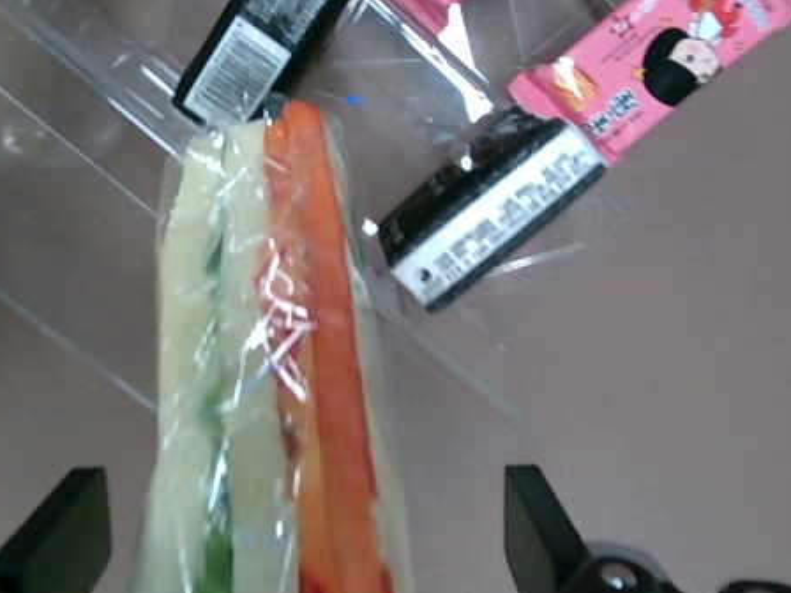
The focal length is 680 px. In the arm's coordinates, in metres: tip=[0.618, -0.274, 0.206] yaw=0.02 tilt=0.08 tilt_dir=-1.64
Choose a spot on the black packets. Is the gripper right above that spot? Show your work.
Black packets: pixel (274, 11)
Where the gripper would land: (312, 472)
Error right in the picture ≈ -0.013 m
Error up in the picture ≈ 0.109 m
Picture right, in the arm's axes = (cos(yaw), sin(yaw)) = (cos(0.02), sin(0.02)) = (1.000, 0.020)
Picture up, in the arm's axes = (-sin(yaw), cos(yaw)) = (-0.020, 1.000)
Move = error right · picture right + error up · picture up = -0.013 · (1.000, 0.020) + 0.109 · (-0.020, 1.000) = (-0.015, 0.109) m
Goal = tip + move = (0.618, -0.274) + (-0.015, 0.109) = (0.603, -0.165) m
Distance to move = √((-0.015)² + 0.109²) = 0.110 m
Lined up (within 0.02 m)? 0.110 ≥ 0.02, so no
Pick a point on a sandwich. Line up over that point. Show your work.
Sandwich: pixel (269, 417)
Where the gripper would land: (312, 472)
Error right in the picture ≈ -0.009 m
Error up in the picture ≈ 0.016 m
Picture right, in the arm's axes = (cos(yaw), sin(yaw)) = (cos(0.02), sin(0.02)) = (1.000, 0.020)
Picture up, in the arm's axes = (-sin(yaw), cos(yaw)) = (-0.020, 1.000)
Move = error right · picture right + error up · picture up = -0.009 · (1.000, 0.020) + 0.016 · (-0.020, 1.000) = (-0.009, 0.016) m
Goal = tip + move = (0.618, -0.274) + (-0.009, 0.016) = (0.609, -0.258) m
Distance to move = √((-0.009)² + 0.016²) = 0.018 m
Lined up before the move (within 0.02 m)? 0.018 < 0.02, so yes
